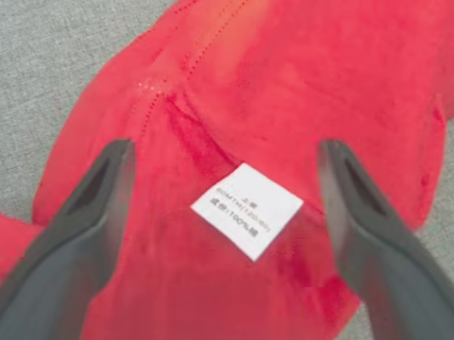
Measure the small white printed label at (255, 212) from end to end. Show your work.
True span ≈ 2.6 cm
Opposite edges: (219, 181), (279, 233)
Apparent span = √((279 - 219)² + (233 - 181)²) = 79 px
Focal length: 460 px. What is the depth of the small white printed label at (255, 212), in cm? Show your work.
Distance = focal length × true span / apparent span = 460 × 2.6 / 79 = 15.1 cm
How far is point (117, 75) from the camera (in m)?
0.19
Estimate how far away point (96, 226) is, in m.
0.08
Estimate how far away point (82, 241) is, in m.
0.08
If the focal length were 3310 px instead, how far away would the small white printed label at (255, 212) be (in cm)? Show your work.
Distance = focal length × true span / apparent span = 3310 × 2.6 / 79 = 108.9 cm
